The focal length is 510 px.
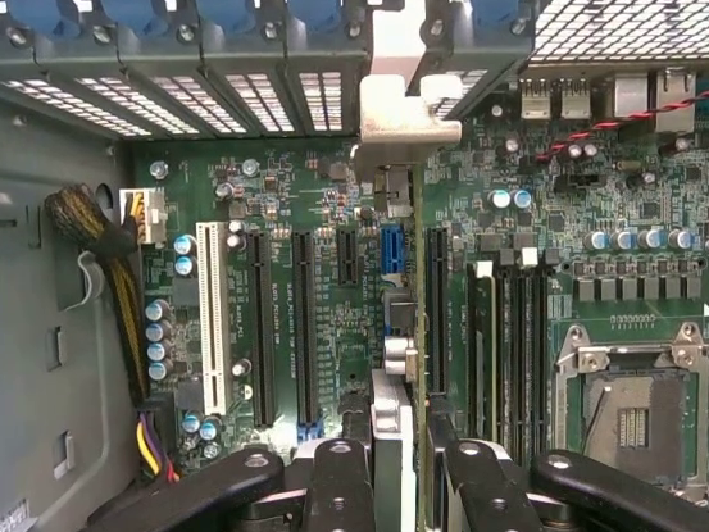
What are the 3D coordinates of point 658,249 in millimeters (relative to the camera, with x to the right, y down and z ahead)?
(145, -8, 236)

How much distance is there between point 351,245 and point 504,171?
79mm

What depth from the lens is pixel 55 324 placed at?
178mm

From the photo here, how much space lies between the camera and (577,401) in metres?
0.24

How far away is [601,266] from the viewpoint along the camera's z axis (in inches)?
9.28

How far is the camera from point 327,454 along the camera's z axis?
0.11 meters

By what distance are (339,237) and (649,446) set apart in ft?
0.59

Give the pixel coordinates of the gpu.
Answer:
(395, 328)

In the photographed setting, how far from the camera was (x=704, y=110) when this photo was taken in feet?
0.75

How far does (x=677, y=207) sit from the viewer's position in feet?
0.77

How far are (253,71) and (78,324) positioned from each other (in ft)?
0.40

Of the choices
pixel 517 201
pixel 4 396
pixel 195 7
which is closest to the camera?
pixel 195 7

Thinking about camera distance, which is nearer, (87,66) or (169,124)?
(87,66)

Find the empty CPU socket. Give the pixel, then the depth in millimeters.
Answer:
(632, 407), 240 millimeters

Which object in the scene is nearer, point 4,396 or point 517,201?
point 4,396

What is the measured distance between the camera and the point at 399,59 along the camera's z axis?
0.430 ft

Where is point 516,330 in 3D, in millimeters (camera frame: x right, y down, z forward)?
(76, 30, 235)

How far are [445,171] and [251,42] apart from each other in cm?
13.0

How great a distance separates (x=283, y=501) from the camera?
9.7cm
